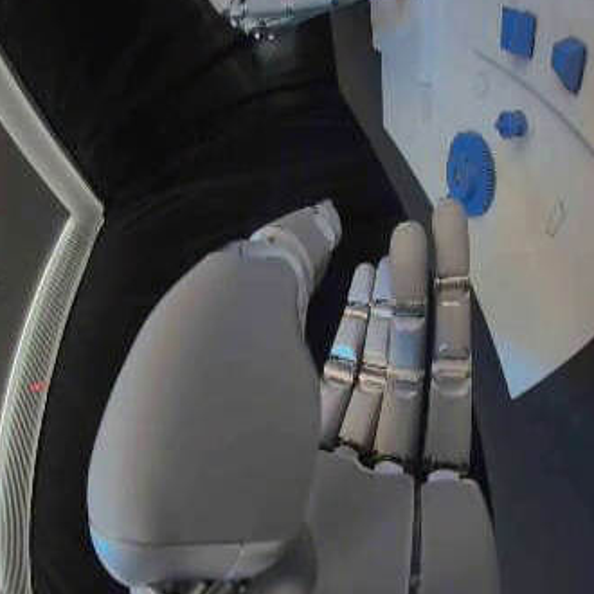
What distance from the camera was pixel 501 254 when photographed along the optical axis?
0.170m

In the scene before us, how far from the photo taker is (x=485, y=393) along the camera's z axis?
0.236 meters

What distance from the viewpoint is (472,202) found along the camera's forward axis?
0.180 meters

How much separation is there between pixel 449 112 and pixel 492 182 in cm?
8.4

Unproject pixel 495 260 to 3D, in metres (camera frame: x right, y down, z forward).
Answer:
(0.178, -0.028, 0.179)

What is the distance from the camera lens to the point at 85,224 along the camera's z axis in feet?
4.938

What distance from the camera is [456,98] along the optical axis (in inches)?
6.92

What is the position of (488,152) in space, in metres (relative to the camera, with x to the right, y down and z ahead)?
(0.157, -0.095, 0.154)

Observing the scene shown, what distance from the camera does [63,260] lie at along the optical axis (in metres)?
1.261

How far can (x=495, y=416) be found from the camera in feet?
0.696

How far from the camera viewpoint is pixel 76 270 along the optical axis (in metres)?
1.355

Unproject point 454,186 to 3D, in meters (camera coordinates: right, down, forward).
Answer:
(0.146, -0.082, 0.194)

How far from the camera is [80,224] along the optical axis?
1453 mm
